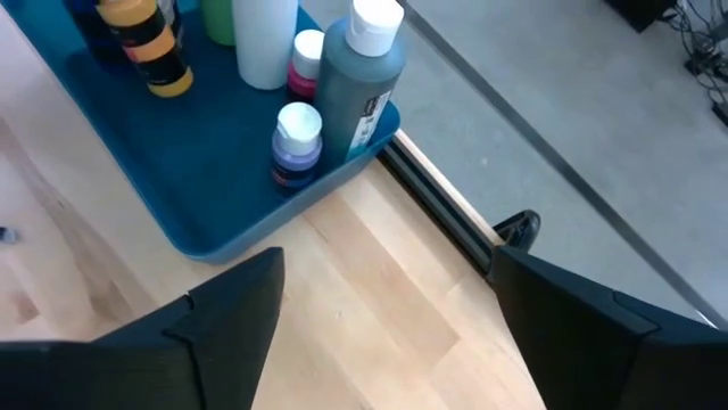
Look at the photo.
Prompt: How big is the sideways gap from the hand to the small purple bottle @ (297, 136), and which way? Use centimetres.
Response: left 5.0 centimetres

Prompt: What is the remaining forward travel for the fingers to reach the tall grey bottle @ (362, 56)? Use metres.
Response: around 0.123 metres

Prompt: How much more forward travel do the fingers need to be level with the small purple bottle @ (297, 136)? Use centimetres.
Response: around 12.7 centimetres

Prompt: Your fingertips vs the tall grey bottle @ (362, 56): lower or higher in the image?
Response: lower

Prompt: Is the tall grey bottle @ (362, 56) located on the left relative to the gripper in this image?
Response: yep

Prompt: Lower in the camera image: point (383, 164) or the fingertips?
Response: the fingertips

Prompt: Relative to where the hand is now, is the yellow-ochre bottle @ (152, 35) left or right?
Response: left

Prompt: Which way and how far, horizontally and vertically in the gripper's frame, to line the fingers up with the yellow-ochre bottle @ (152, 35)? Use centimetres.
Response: left 14.6 centimetres, up 7.3 centimetres

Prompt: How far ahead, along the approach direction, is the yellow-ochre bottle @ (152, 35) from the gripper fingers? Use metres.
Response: around 0.164 metres

